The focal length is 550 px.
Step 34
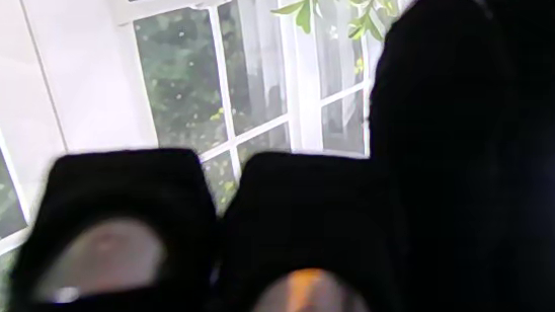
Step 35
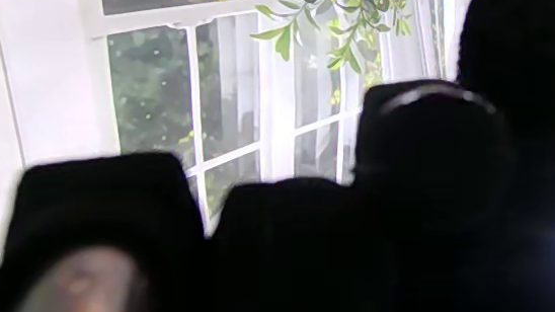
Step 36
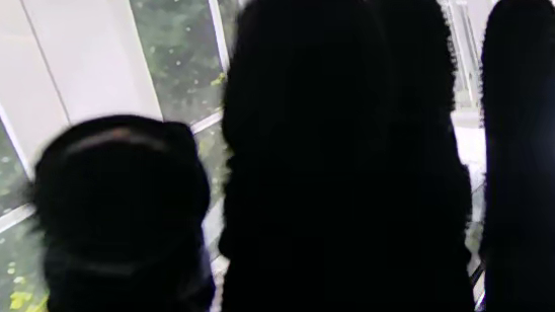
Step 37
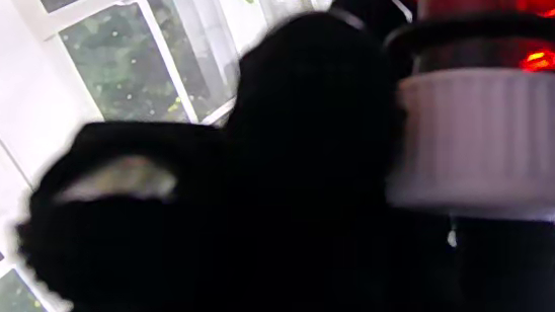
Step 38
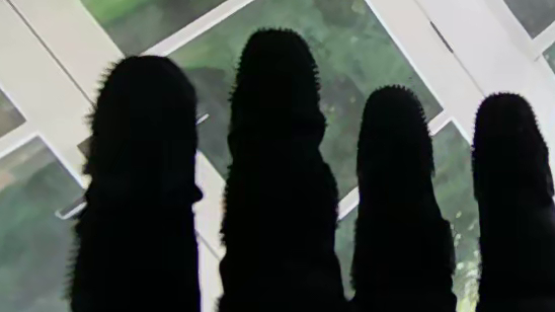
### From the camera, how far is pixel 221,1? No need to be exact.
46 centimeters

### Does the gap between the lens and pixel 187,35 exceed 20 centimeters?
Yes

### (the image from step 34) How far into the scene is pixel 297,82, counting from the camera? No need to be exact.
72 centimeters

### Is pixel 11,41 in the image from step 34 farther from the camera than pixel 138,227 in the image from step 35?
Yes

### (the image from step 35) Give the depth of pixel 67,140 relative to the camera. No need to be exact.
53 centimeters

